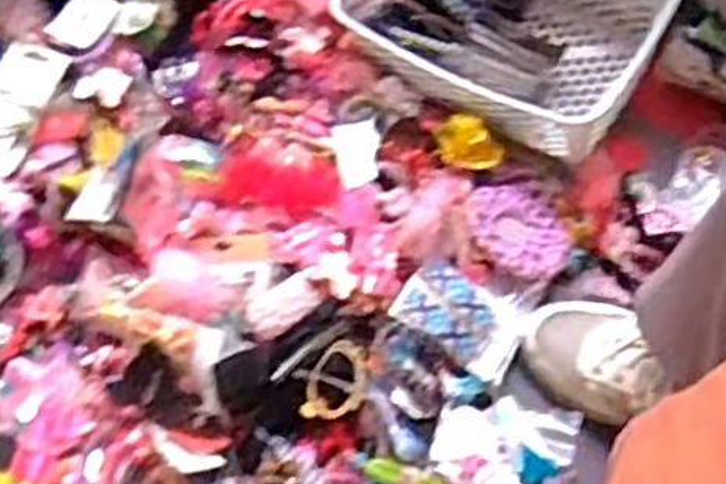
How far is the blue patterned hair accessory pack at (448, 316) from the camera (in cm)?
79.8
